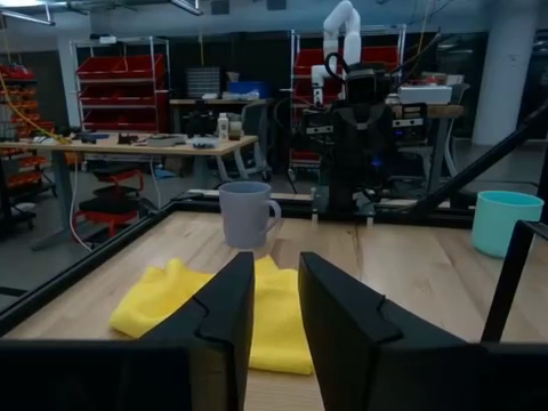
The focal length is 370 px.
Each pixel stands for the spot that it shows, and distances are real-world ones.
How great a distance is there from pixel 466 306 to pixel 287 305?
242 mm

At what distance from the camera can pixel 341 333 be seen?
7.7cm

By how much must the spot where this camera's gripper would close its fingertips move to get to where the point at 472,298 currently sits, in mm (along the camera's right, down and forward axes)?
(251, 100, 380)

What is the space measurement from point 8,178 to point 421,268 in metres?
3.262

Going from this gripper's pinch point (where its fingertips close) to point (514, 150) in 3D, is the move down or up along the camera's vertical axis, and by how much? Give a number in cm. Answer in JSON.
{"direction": "up", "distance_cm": 11.9}

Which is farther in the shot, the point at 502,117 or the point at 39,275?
the point at 502,117

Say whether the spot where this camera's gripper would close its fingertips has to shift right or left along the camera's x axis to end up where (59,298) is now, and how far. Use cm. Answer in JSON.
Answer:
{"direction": "left", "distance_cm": 28.3}

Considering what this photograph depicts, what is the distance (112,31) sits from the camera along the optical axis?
456.3 centimetres

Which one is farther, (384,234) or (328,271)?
(384,234)

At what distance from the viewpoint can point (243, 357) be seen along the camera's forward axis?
72 mm

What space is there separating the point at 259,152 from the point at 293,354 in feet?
10.270

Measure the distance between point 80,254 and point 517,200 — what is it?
8.254ft

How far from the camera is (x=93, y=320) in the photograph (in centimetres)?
41.8

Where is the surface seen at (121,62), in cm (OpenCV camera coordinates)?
(-167.1, -156.8, 393.7)

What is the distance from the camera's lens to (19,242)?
2.593m

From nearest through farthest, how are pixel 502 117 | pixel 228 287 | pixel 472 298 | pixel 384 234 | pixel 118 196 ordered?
1. pixel 228 287
2. pixel 472 298
3. pixel 384 234
4. pixel 118 196
5. pixel 502 117

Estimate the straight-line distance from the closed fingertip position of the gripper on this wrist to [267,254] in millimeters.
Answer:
505

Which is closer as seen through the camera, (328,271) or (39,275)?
(328,271)

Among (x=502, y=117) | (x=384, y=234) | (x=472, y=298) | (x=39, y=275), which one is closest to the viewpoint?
(x=472, y=298)

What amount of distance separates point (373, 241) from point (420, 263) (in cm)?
9.7

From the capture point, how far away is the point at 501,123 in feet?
14.308

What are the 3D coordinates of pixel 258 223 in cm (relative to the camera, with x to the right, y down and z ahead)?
(-2.7, 3.0, 61.7)

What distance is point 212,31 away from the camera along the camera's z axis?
4.415 metres

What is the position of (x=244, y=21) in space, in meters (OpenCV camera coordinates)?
(-0.351, -2.180, 4.361)

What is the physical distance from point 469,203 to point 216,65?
3895 mm

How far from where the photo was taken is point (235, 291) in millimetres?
77

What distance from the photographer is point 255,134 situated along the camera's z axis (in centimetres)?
296.6
